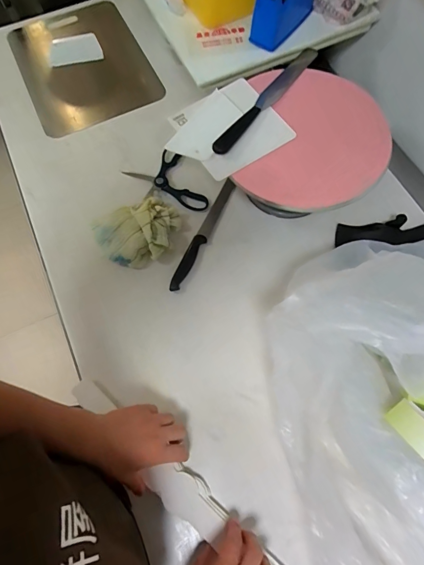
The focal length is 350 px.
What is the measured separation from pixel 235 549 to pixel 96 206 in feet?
1.934

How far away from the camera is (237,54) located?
0.643m

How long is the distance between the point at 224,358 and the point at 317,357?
0.692 feet

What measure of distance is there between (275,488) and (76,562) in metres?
0.344

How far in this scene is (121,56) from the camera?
85.0 cm

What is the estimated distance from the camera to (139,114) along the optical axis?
0.783 meters

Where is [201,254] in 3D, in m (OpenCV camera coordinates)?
(-0.022, -0.054, 0.674)

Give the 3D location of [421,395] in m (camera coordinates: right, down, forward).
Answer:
(0.273, 0.147, 0.482)

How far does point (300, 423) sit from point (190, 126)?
492mm

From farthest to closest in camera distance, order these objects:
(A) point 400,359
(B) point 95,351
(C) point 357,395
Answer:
(B) point 95,351
(C) point 357,395
(A) point 400,359

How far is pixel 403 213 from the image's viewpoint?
0.665 meters

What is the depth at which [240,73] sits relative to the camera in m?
0.643

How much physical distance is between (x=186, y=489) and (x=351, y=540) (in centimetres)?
22.2

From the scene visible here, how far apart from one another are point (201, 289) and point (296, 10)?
0.533m

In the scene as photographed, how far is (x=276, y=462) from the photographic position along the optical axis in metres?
0.563

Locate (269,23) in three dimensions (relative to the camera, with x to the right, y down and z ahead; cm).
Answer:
(10.2, -46.2, 62.3)

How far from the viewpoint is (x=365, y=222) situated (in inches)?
27.24

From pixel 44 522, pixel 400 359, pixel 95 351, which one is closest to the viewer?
pixel 44 522

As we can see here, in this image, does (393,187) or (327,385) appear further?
(393,187)

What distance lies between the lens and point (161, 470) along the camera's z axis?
0.524 metres

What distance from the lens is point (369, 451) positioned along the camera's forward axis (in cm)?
47.2

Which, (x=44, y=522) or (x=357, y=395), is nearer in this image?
(x=44, y=522)
